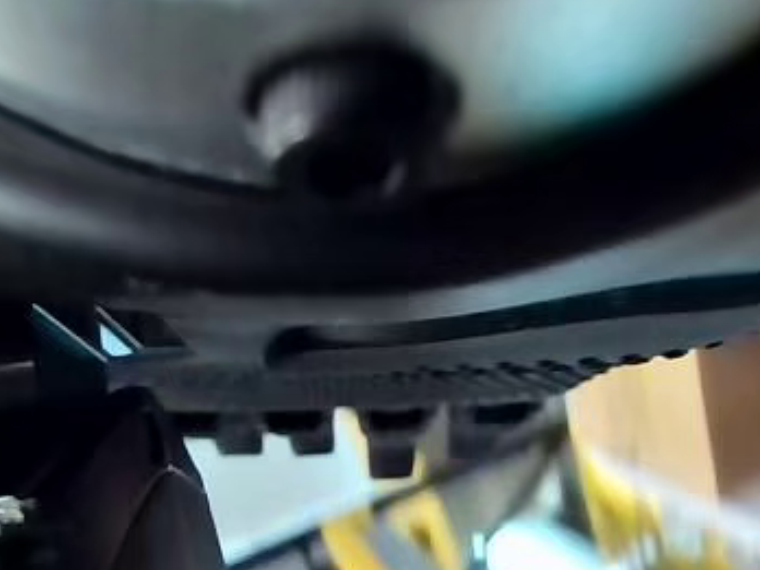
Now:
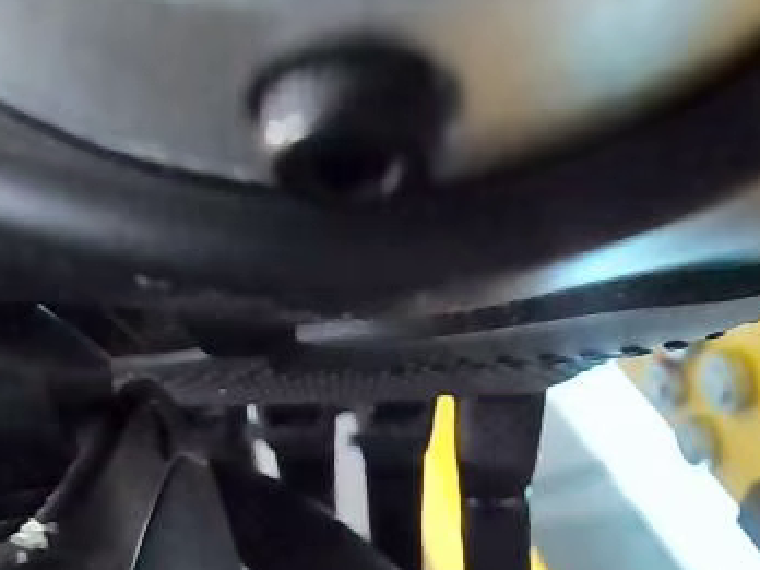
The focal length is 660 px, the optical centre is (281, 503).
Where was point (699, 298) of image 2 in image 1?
on the gripper
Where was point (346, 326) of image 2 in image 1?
on the gripper
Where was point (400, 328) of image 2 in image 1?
on the gripper
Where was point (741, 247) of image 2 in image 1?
on the gripper
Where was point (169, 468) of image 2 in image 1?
on the gripper
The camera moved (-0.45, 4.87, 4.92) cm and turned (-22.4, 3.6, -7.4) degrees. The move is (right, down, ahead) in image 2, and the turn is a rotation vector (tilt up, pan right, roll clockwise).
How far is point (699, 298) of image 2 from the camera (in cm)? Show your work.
Same point in image 1: it moves with the camera, so can't triangulate
Depth by eye ≈ 6.3 cm
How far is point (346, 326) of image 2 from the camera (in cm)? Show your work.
Same point in image 1: it moves with the camera, so can't triangulate
Depth by eye ≈ 6.2 cm
